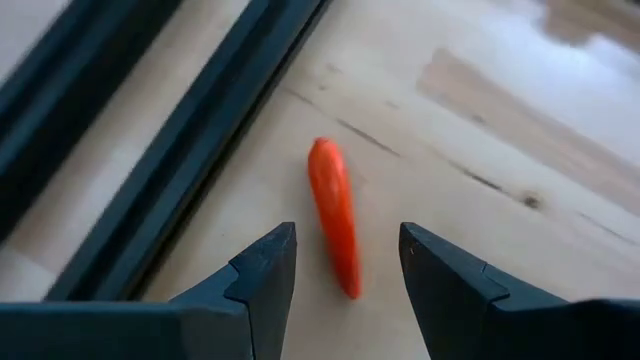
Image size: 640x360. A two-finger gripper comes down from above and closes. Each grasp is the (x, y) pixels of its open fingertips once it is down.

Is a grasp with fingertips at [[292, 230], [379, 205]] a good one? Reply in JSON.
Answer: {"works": true}

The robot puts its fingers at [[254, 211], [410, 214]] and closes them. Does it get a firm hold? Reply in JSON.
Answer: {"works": true}

